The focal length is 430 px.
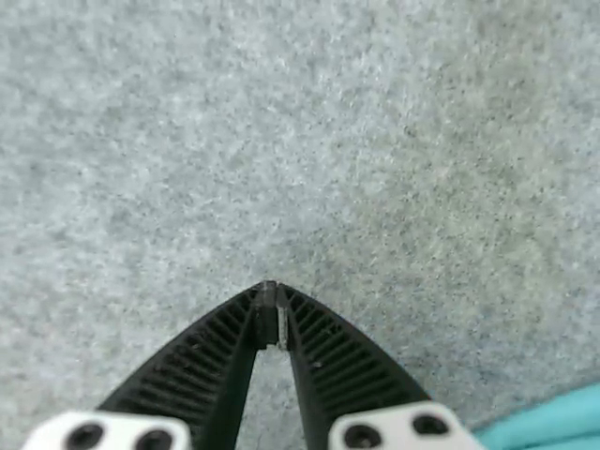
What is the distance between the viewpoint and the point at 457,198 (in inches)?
5.36

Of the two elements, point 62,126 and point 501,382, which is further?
point 501,382

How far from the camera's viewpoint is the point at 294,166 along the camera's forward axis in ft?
0.421

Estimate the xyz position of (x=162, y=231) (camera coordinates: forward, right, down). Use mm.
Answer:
(125, -37, 3)

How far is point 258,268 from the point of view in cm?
13.0

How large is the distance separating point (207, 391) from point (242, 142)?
70 millimetres

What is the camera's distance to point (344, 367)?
92 mm

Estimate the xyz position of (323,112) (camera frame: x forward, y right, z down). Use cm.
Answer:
(12.8, 1.0, -3.2)

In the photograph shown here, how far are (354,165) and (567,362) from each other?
102 millimetres

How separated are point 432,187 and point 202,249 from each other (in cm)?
7.4

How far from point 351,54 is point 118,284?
9.6 centimetres

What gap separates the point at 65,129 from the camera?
0.391 ft

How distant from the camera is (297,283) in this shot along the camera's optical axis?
0.132 metres

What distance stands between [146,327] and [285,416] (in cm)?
5.2

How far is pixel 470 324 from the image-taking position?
141 mm

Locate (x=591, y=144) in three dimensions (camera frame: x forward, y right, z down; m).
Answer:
(0.140, 0.099, -0.025)

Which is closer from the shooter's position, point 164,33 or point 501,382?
point 164,33

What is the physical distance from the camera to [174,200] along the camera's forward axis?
125 millimetres

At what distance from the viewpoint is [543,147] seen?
13.8 centimetres
